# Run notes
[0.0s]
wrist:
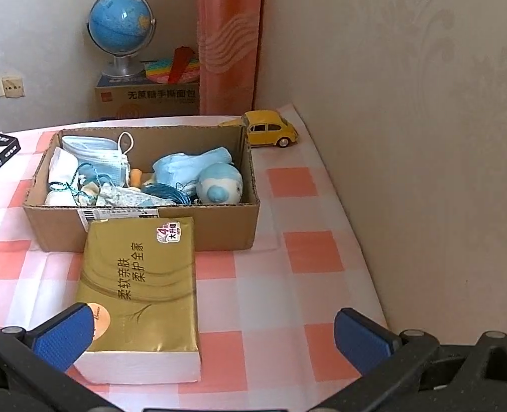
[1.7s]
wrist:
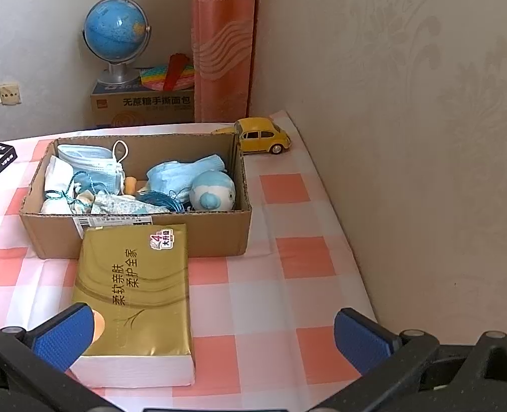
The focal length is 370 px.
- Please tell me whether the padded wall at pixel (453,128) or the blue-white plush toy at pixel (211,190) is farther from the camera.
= blue-white plush toy
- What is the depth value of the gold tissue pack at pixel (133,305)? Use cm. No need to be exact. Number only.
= 26
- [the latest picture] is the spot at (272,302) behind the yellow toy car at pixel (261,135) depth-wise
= no
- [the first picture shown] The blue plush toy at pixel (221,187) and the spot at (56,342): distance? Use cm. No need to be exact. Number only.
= 27
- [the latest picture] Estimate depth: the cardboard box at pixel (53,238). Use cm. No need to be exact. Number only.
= 33
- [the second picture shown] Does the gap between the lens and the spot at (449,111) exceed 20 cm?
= yes
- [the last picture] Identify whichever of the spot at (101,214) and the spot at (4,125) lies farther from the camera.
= spot at (4,125)
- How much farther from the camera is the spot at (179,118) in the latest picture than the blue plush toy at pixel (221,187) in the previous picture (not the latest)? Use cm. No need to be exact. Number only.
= 79
